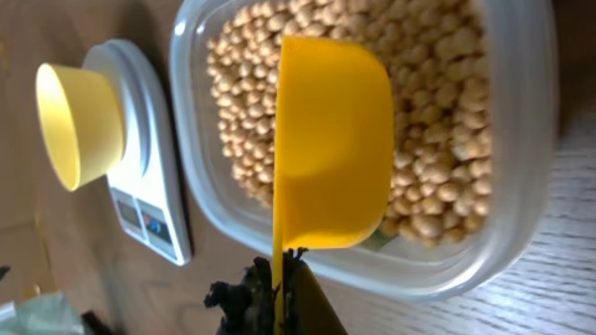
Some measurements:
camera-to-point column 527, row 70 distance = 0.094 m
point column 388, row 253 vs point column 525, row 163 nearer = point column 525, row 163
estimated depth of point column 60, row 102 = 0.388 m
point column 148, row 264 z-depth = 0.494 m
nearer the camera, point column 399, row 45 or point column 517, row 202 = point column 517, row 202
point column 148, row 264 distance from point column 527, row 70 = 0.487 m
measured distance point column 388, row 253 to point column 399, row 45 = 0.070 m
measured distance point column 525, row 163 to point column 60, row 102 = 0.419 m
